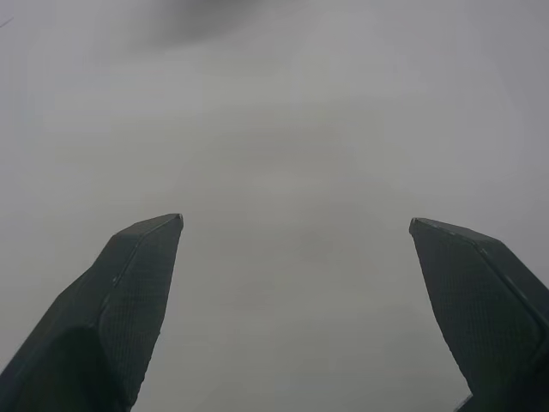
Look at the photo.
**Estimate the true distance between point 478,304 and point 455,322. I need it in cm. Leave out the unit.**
1.0

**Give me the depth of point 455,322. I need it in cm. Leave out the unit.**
7.6

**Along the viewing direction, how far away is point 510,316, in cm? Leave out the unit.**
6.1

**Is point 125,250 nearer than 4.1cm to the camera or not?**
No.

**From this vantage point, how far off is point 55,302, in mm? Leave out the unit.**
61

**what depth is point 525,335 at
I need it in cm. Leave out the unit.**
5.7

